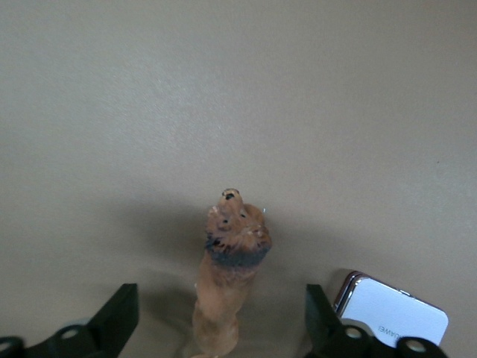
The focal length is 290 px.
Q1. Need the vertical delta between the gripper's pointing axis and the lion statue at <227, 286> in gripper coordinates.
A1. Up 1.1 cm

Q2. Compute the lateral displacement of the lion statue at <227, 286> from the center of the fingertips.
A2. Right 0.4 cm

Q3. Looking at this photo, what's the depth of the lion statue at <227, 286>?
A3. 14.5 cm

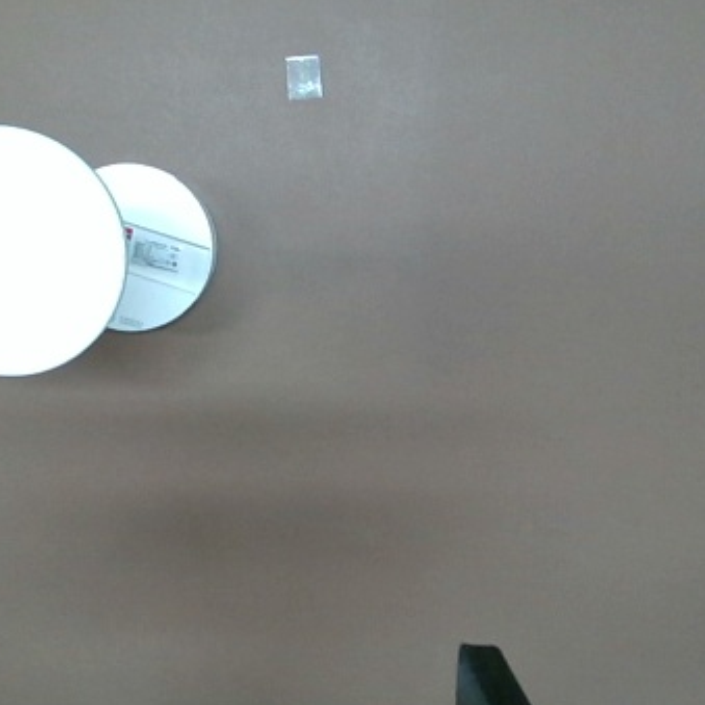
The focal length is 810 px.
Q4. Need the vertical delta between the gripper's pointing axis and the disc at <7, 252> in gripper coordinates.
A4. Up 9.3 cm

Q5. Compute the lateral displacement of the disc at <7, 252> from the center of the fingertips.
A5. Left 11.3 cm

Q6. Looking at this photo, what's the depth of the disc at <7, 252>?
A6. 37.3 cm

